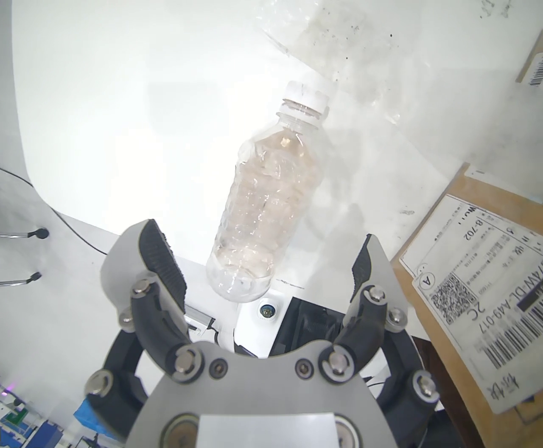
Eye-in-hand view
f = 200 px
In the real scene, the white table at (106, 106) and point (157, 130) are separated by 5 cm, point to point.
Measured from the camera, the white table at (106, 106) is 18 cm away.
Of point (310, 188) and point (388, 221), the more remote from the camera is point (388, 221).
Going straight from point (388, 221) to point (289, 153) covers 13 cm.
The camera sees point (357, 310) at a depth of 8 cm.
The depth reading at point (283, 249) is 18 cm.
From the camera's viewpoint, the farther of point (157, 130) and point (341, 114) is point (157, 130).
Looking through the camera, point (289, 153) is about 15 cm away.
